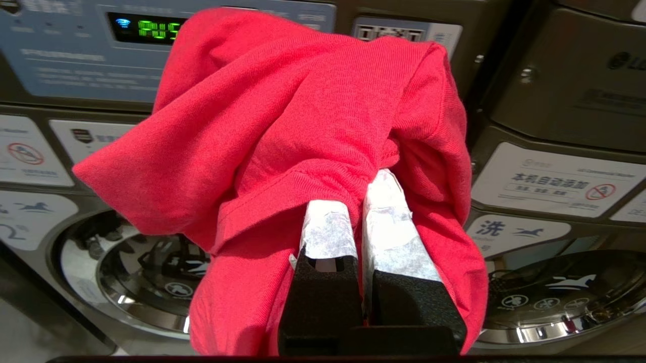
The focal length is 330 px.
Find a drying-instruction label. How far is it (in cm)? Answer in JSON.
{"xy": [535, 180], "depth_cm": 41.8}
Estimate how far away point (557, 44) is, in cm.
30.6
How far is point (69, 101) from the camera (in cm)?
31.4
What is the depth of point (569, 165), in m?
0.395
